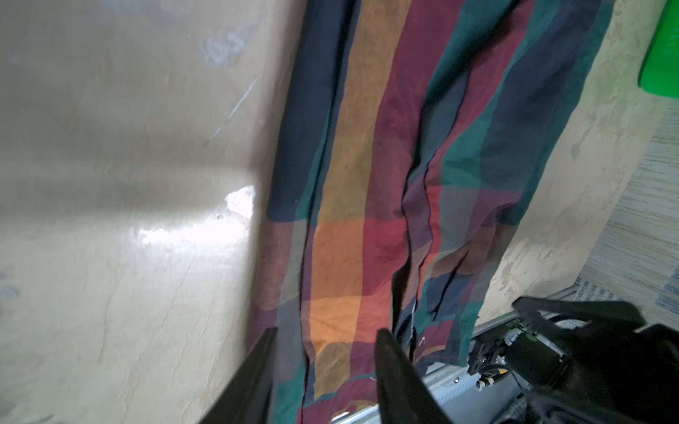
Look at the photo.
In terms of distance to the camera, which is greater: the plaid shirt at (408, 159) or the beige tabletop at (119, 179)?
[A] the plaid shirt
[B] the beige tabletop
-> [A]
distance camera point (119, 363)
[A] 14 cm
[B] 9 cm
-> [A]
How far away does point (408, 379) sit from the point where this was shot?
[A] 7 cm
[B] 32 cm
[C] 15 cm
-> [A]
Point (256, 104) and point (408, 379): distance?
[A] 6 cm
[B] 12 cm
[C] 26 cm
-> [B]
